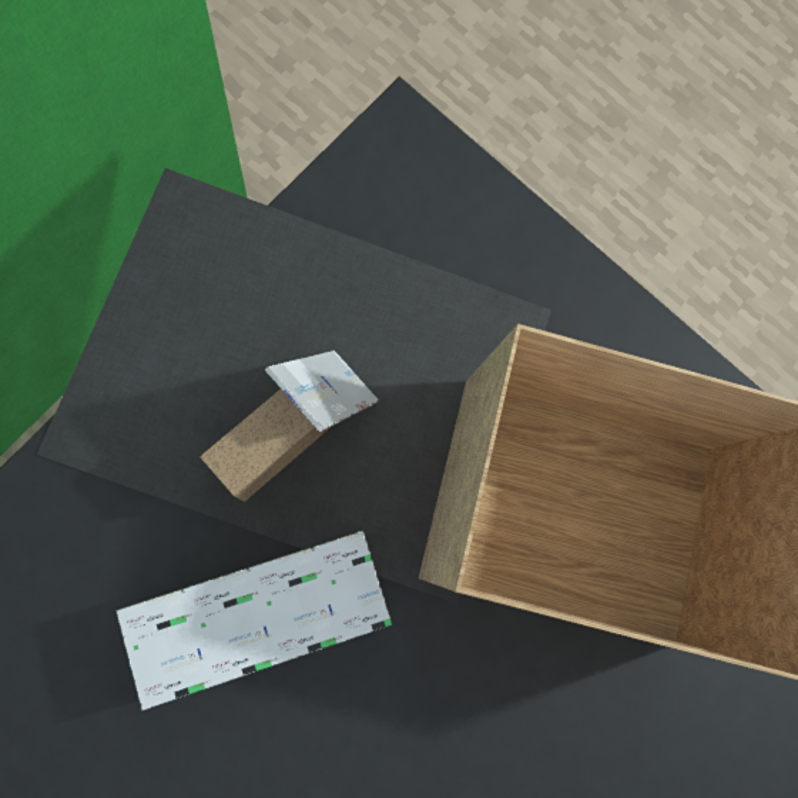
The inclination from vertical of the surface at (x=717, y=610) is 0 deg.
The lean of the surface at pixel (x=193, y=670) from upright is 90 deg.
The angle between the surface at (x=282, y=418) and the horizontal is 0 deg.
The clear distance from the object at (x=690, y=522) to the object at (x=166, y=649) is 1.6 inches.
